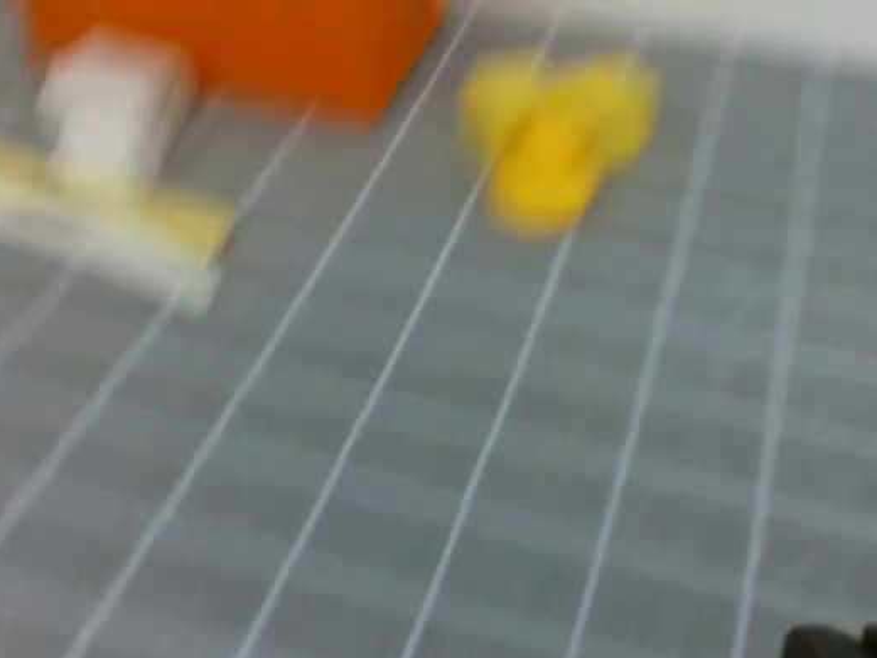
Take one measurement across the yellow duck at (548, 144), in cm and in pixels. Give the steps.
Actual size ≈ 8.7 cm
Edges: (469, 144), (646, 144)
Apparent size = 646 − 469 = 177 px
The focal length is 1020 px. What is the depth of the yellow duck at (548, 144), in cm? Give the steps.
Distance = focal length × actual size ÷ apparent size = 1020 × 8.7 ÷ 177 = 50.1 cm
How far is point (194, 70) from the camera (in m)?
0.518
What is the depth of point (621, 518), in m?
0.366
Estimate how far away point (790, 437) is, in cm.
39.3
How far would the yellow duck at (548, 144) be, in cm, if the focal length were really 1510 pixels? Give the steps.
Distance = focal length × actual size ÷ apparent size = 1510 × 8.7 ÷ 177 = 74.2 cm
